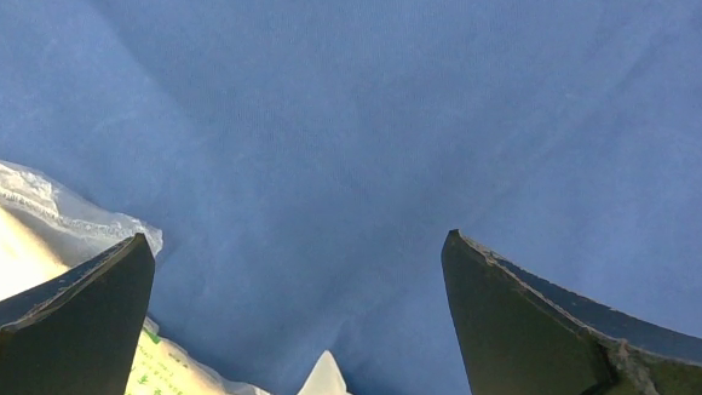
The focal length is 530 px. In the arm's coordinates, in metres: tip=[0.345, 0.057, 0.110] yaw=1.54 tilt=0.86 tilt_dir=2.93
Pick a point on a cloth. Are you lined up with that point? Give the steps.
Cloth: at (323, 78)
Spot straight below the gripper: (254, 215)
Offset right in the picture ≈ 0.033 m
Offset up in the picture ≈ 0.064 m
Picture right, in the arm's axes = (cos(yaw), sin(yaw)) = (cos(1.54), sin(1.54)) = (0.031, 1.000)
Picture up, in the arm's axes = (-sin(yaw), cos(yaw)) = (-1.000, 0.031)
Move = offset right × picture right + offset up × picture up = 0.033 × (0.031, 1.000) + 0.064 × (-1.000, 0.031) = (-0.063, 0.035) m
New position = tip + move = (0.345, 0.057) + (-0.063, 0.035) = (0.282, 0.092) m
Distance to move = √((-0.063)² + 0.035²) = 0.072 m
Lined up (within 0.02 m)? 0.072 ≥ 0.02, so no
